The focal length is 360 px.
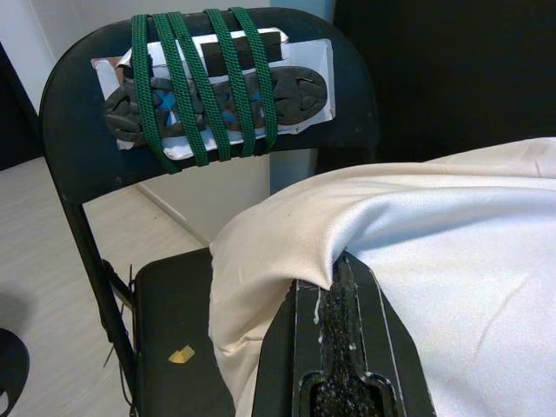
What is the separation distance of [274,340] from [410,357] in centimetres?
2.7

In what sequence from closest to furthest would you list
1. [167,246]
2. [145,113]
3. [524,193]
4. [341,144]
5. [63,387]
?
[524,193], [145,113], [341,144], [63,387], [167,246]

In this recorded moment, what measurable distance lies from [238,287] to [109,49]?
0.366 metres

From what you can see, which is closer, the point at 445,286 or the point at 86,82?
the point at 445,286

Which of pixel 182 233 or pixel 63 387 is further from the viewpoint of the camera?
pixel 182 233

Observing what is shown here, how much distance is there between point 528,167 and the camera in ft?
0.514

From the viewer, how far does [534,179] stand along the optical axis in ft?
0.495

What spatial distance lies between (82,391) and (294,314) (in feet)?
3.093

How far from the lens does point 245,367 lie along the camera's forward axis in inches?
4.71

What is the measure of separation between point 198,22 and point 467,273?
15.70 inches

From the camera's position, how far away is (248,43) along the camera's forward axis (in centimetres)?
39.5

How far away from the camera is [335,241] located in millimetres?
92

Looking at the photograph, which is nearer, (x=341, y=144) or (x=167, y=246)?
(x=341, y=144)

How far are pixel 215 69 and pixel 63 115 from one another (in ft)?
0.561

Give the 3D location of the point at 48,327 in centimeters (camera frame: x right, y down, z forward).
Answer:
(-59.4, 30.1, 89.4)

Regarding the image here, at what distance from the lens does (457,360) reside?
9.1 centimetres

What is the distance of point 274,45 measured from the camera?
400 millimetres

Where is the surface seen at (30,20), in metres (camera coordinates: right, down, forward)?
(-0.769, -0.578, 1.080)

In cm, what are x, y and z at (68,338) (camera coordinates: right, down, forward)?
(-53.4, 32.2, 88.0)

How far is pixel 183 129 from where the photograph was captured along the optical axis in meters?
0.389

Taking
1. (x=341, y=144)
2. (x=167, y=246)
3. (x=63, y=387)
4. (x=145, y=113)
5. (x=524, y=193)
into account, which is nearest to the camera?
(x=524, y=193)

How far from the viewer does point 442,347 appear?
93 millimetres

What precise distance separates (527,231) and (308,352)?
98 millimetres
